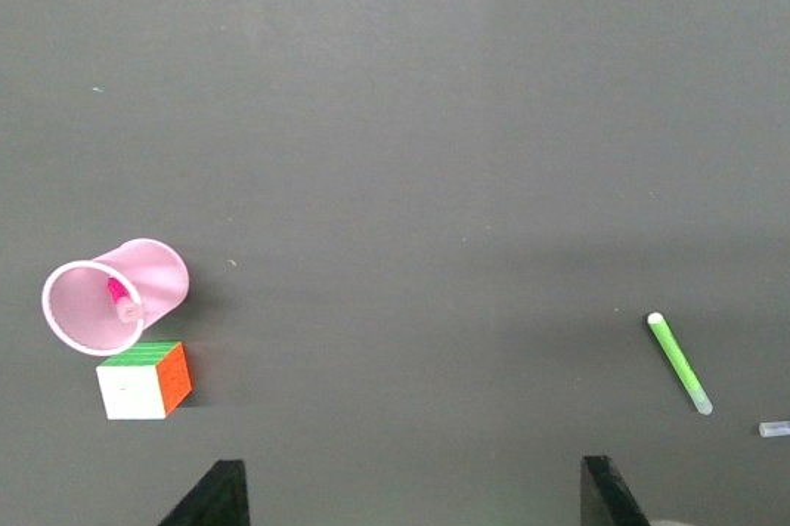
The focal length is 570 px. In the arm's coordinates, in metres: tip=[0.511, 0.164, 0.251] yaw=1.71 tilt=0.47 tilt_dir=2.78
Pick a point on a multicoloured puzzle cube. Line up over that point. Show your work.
Multicoloured puzzle cube: at (143, 381)
Spot straight below the gripper: (339, 477)
Error right in the image ≈ -0.176 m
Error up in the image ≈ 0.082 m
Image right, in the arm's axes = (cos(yaw), sin(yaw)) = (cos(1.71), sin(1.71)) = (-0.139, 0.990)
Image up, in the arm's axes = (-sin(yaw), cos(yaw)) = (-0.990, -0.139)
Move = error right × image right + error up × image up = -0.176 × (-0.139, 0.990) + 0.082 × (-0.990, -0.139) = (-0.057, -0.186) m
Goal = tip + move = (0.511, 0.164) + (-0.057, -0.186) = (0.454, -0.022) m
Distance to move = √((-0.057)² + (-0.186)²) = 0.195 m
Lined up to begin with (within 0.02 m)? 0.195 ≥ 0.02, so no
